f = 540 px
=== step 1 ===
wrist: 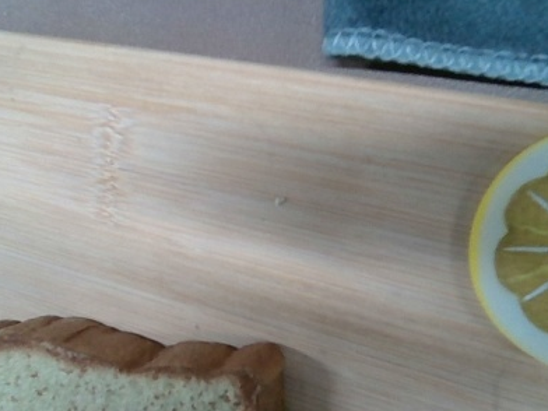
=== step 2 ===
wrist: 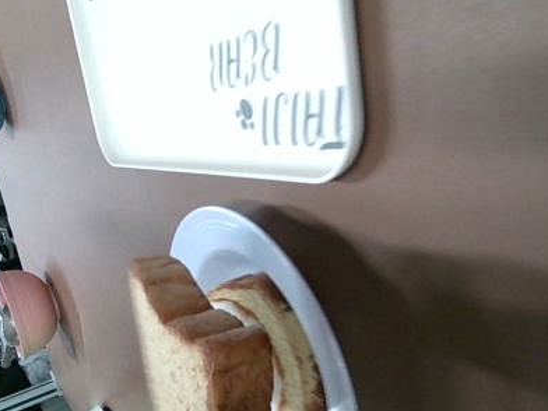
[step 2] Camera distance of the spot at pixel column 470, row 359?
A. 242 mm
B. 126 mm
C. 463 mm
A. 242 mm
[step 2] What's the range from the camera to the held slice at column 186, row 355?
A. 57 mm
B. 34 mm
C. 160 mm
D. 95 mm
C. 160 mm
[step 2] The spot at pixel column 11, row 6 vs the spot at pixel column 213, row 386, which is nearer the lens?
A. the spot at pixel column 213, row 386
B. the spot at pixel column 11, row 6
A. the spot at pixel column 213, row 386
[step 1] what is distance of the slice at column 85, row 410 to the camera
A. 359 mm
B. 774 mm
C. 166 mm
C. 166 mm
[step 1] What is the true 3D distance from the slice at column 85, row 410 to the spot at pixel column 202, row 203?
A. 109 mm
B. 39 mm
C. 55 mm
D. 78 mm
D. 78 mm
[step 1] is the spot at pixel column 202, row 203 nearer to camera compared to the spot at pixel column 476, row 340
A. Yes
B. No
B. No
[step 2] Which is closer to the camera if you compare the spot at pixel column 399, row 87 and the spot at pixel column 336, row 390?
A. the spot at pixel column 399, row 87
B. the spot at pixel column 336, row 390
A. the spot at pixel column 399, row 87
